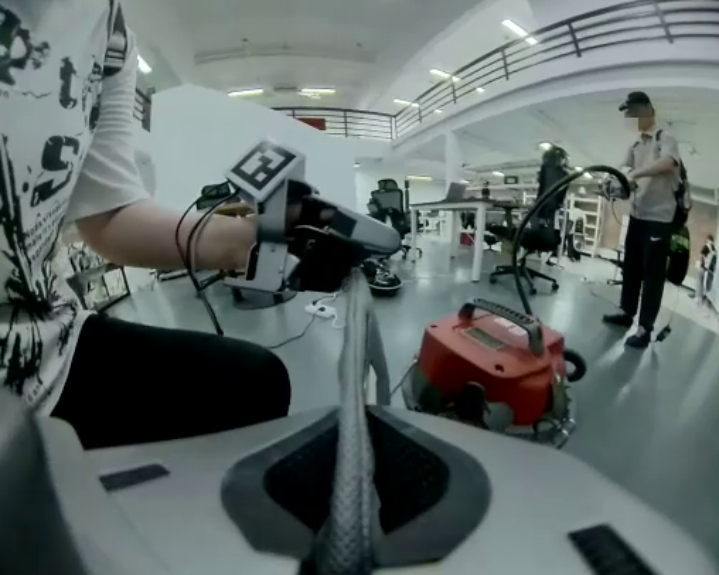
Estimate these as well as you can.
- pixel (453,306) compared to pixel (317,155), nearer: pixel (453,306)
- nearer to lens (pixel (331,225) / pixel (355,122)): pixel (331,225)
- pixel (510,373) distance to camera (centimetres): 22
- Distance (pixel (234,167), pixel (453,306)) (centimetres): 151
